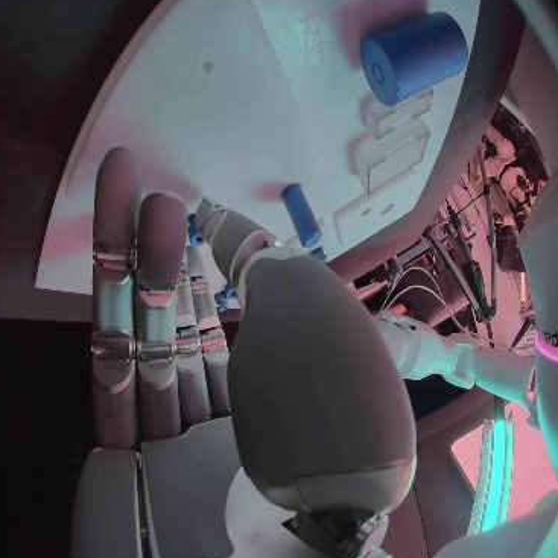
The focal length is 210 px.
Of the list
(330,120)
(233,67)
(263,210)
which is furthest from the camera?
(263,210)

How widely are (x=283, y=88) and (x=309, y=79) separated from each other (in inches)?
0.64

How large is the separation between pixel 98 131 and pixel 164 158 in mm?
39

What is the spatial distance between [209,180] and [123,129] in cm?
6.1

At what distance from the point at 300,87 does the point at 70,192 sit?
0.454ft

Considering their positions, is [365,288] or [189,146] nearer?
[189,146]

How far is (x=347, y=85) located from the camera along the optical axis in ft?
0.35

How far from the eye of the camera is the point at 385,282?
153.0 centimetres

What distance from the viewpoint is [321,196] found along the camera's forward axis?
201 mm

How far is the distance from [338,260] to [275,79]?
1.234 ft

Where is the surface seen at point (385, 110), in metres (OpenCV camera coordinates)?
(0.081, -0.098, 0.124)

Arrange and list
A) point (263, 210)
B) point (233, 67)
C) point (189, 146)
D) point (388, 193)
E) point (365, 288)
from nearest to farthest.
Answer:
point (233, 67), point (189, 146), point (263, 210), point (388, 193), point (365, 288)

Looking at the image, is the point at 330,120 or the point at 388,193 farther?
the point at 388,193

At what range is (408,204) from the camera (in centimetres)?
31.8

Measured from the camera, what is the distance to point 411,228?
494 mm

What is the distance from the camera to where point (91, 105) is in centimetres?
5.5

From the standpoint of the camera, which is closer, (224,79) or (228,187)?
(224,79)

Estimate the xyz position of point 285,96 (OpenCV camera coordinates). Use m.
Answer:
(0.006, -0.082, 0.100)

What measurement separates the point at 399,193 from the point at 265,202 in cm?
20.3

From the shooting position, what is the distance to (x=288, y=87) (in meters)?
0.10

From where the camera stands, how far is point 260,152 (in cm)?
12.7

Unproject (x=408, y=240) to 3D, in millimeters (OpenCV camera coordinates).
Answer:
(424, -102, 606)

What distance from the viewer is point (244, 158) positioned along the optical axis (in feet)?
0.41
